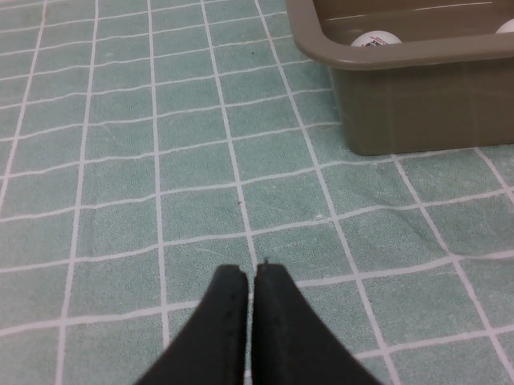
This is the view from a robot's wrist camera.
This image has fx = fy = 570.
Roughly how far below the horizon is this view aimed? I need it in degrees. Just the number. 45
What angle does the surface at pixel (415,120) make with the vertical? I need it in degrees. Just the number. 15
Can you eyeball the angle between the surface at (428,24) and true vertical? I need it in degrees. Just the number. 88
